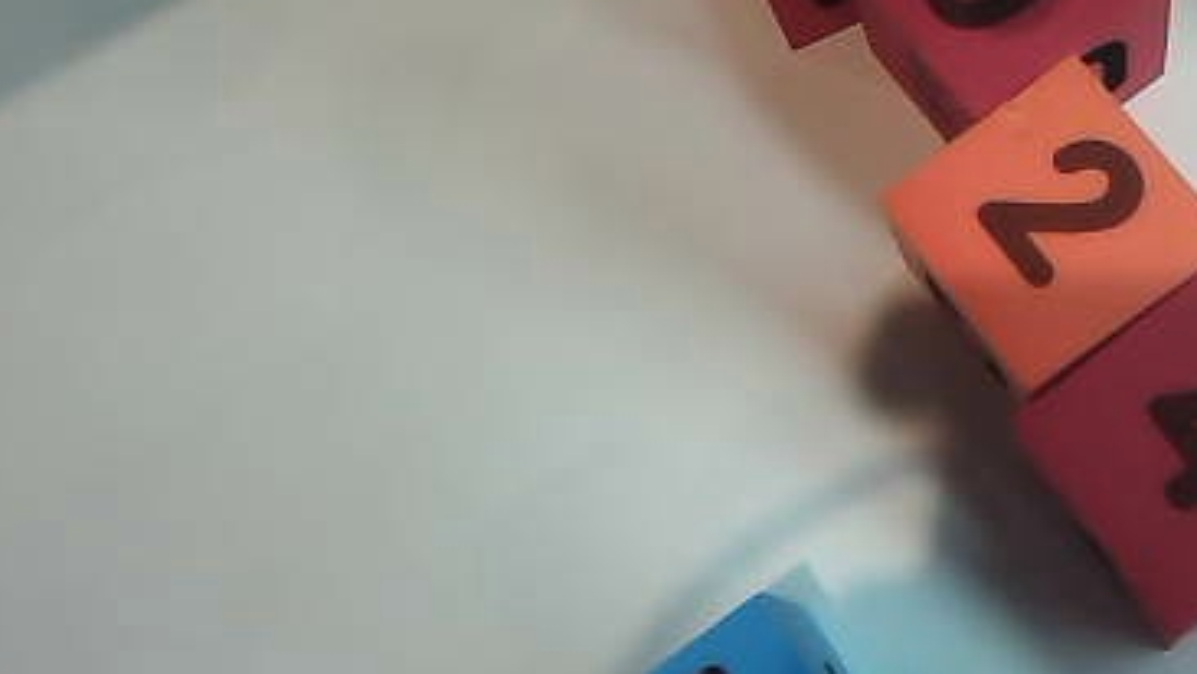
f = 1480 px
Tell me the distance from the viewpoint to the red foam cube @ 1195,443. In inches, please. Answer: 10.8
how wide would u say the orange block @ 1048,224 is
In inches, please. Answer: 2.0
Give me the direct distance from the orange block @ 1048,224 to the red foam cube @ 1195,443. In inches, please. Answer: 2.0
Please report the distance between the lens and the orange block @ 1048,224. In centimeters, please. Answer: 29.0
